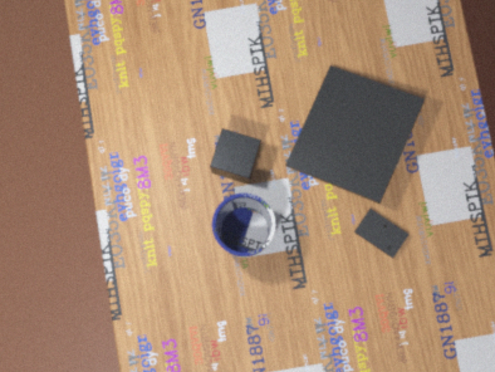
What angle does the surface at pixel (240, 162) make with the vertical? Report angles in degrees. Roughly 90°.
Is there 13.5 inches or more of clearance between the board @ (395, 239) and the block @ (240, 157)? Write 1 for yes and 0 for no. 0
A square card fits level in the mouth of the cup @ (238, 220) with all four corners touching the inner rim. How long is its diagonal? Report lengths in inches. Roughly 2.9 inches.
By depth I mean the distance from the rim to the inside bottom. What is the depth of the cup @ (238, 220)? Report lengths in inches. Roughly 3.2 inches.
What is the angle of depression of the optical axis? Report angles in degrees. Roughly 81°.
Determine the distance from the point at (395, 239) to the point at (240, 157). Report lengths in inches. Roughly 9.7 inches.
